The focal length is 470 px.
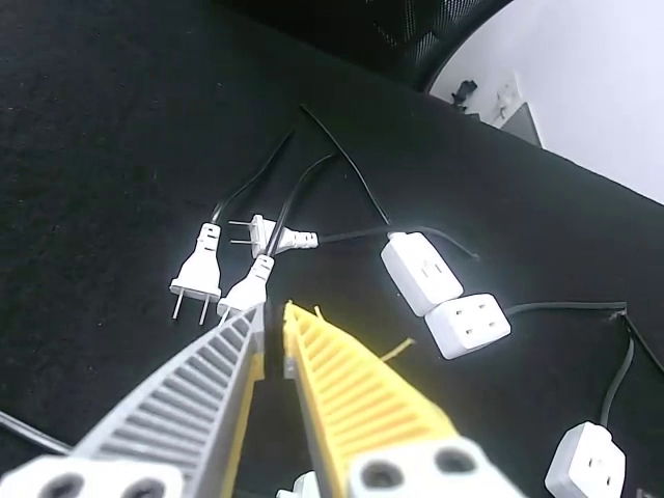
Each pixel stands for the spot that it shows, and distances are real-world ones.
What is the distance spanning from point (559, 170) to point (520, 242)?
0.454ft

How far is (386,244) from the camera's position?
29.2cm

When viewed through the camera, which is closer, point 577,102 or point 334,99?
point 334,99

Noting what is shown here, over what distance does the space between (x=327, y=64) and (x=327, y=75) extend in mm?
16

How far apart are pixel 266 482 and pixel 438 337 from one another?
12.4cm

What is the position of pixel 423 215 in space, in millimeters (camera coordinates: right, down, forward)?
(75, -19, 342)

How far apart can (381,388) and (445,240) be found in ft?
0.849

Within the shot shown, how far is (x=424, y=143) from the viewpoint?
1.308 feet

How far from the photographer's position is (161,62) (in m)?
0.329

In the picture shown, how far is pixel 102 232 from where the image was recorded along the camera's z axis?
0.781 feet

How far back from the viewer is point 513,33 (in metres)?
1.033

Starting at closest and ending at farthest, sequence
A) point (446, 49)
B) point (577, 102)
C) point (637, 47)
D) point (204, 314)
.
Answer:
point (204, 314) < point (446, 49) < point (637, 47) < point (577, 102)

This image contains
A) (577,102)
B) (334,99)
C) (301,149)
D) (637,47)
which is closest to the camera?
(301,149)

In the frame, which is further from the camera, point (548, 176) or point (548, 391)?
point (548, 176)

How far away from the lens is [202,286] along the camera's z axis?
0.227 metres

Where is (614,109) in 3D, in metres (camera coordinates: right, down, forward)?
(0.493, -0.221, 0.792)

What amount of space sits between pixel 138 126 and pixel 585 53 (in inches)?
33.84

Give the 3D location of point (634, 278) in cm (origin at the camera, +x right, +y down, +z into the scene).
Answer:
(26.1, 3.1, 39.4)

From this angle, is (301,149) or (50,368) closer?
(50,368)

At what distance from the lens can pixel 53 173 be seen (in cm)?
24.7

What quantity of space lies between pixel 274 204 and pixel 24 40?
18.7 centimetres

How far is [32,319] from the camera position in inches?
7.97

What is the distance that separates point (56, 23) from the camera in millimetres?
314
